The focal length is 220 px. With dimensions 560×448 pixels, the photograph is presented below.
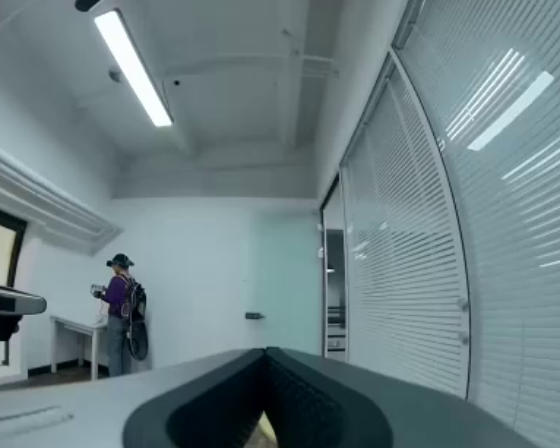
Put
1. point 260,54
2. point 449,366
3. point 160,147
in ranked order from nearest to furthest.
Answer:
point 449,366, point 260,54, point 160,147

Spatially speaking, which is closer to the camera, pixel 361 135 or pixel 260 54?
pixel 361 135

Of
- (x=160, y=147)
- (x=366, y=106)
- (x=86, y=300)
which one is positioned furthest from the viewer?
(x=160, y=147)

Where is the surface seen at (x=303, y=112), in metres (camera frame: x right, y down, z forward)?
(0.306, -1.422, 2.664)

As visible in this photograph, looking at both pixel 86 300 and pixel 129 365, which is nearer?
pixel 129 365

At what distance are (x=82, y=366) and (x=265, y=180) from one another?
3.66 meters

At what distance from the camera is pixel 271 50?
1877 mm

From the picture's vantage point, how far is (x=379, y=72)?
1.05 m

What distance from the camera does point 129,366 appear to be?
192.6 cm

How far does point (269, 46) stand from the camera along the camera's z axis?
1.83 metres

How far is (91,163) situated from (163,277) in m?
1.93

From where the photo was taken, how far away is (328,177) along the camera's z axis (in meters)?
2.31

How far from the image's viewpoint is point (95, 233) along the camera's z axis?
2660mm

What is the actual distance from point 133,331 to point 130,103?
273.3 cm

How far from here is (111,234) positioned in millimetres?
2666

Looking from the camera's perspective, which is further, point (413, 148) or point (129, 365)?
point (129, 365)

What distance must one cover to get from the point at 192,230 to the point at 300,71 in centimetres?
219.4

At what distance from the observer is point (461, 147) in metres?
0.60

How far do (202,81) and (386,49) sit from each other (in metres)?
1.99

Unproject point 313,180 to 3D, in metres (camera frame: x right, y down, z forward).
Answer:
(0.461, -0.592, 2.997)

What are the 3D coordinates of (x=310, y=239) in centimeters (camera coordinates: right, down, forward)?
(37.3, 18.4, 265.5)

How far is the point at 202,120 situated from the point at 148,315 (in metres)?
2.63

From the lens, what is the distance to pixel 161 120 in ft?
6.21
